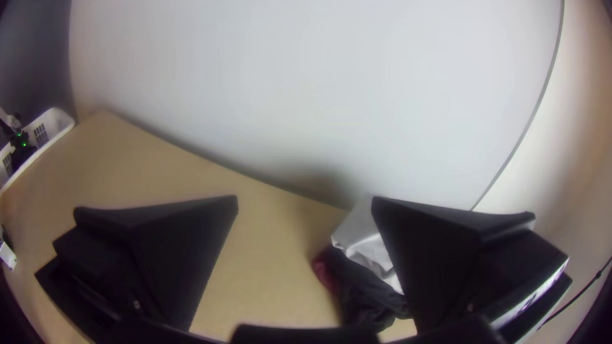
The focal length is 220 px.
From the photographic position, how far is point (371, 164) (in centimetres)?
63.2

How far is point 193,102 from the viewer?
2.117ft

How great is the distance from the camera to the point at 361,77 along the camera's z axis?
51.3 centimetres

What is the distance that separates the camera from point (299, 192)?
0.74m

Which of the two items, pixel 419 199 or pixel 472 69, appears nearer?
pixel 472 69

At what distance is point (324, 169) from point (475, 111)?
19.43 inches

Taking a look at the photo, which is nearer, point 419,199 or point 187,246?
point 187,246

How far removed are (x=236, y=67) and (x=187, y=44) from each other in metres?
0.19

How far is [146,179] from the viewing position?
1.499ft

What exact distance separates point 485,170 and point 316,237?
59.4 centimetres

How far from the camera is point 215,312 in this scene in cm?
27.5

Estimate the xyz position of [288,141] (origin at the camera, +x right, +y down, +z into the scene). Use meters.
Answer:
(-0.054, -0.013, 0.650)

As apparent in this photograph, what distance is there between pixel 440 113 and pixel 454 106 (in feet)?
0.15

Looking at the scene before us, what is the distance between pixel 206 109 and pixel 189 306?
0.68 meters

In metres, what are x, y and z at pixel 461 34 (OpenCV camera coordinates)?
(0.383, -0.278, 0.387)

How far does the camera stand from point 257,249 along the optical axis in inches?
16.33

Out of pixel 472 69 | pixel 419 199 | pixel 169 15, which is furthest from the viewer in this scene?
pixel 419 199

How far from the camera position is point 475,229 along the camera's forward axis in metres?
0.04

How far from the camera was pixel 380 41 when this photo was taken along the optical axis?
45.6 centimetres

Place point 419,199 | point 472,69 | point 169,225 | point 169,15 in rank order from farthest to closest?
point 419,199, point 169,15, point 472,69, point 169,225

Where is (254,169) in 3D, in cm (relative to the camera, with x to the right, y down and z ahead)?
(-17.7, 7.8, 73.1)

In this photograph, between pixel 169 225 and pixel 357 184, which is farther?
pixel 357 184

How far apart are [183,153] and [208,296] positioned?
0.42 metres
